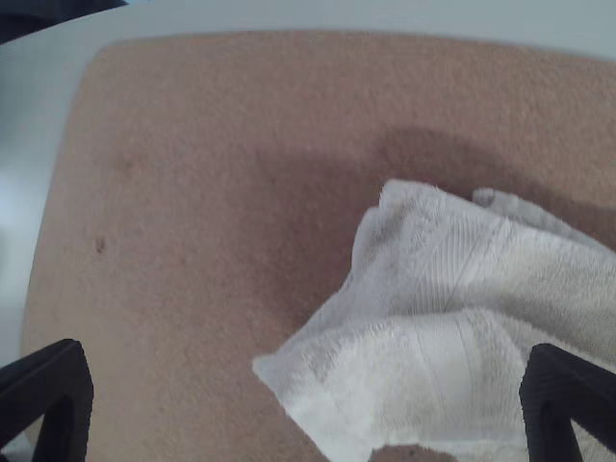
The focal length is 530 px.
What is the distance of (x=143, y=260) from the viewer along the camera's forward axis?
0.378m

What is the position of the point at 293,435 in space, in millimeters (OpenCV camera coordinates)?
(-13, 115, 298)

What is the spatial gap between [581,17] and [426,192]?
0.469 feet

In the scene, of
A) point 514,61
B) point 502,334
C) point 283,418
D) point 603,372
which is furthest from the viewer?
point 283,418

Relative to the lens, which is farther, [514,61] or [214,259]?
[214,259]

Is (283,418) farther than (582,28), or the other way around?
(283,418)

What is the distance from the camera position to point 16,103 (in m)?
0.547

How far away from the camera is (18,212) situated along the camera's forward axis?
1.639ft

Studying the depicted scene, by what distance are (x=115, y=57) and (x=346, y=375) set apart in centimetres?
37.2

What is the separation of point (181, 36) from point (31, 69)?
293 mm

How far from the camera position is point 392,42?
293 millimetres

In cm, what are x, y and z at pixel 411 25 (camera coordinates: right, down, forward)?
(5.8, -13.1, 29.1)

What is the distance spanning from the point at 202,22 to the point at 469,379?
32.7cm

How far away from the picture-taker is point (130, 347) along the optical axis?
1.238 ft

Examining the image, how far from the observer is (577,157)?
0.232 m

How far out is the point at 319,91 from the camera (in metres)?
0.316

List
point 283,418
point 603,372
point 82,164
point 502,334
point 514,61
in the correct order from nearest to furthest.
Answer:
point 603,372 < point 502,334 < point 514,61 < point 283,418 < point 82,164

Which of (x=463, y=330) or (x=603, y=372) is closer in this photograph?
(x=603, y=372)

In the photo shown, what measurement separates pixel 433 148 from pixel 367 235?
5.9cm

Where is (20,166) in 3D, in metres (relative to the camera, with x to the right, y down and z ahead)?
(-0.335, -0.087, 0.510)

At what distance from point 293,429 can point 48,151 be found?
0.378 metres

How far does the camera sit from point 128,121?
0.409 meters

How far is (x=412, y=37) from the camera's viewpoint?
0.287 meters
